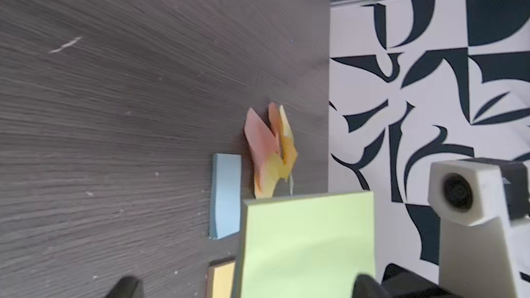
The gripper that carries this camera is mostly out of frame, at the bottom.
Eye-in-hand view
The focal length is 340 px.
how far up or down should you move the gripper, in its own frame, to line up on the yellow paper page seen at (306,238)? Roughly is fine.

3cm down

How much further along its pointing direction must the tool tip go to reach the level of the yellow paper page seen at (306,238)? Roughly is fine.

5cm

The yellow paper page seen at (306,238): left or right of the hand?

right

